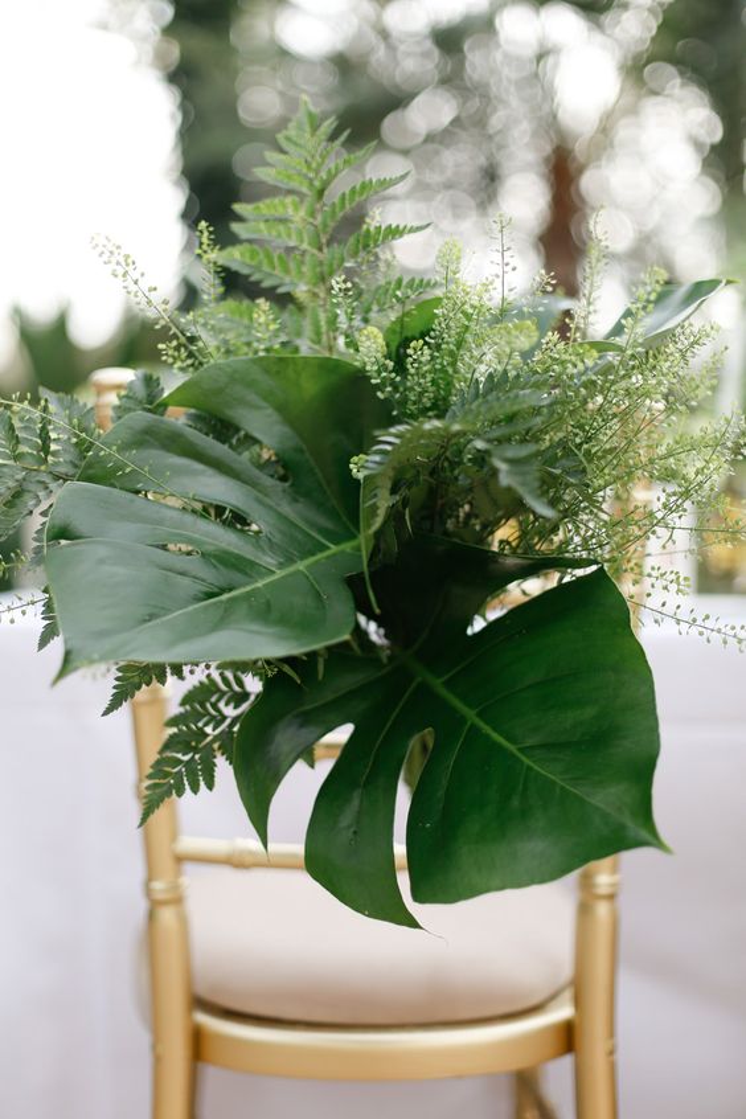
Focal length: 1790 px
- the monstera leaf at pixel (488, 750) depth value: 1.2 meters
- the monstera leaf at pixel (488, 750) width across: 0.3 meters
